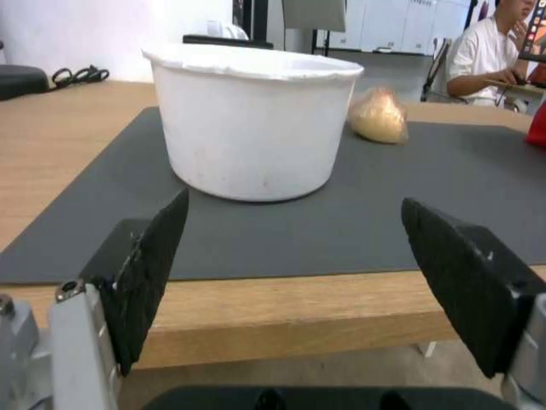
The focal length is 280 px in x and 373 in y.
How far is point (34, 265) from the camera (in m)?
0.187
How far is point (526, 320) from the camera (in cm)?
7.5
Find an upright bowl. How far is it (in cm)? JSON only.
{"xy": [249, 122], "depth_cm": 23.3}
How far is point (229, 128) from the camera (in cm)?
23.7
